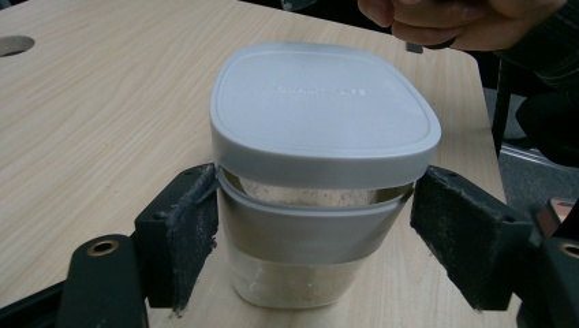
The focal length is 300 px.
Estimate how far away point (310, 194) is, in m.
0.097
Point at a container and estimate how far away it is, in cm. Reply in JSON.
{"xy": [327, 126], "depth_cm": 7.9}
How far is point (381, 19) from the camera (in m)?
0.182
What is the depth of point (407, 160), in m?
0.076
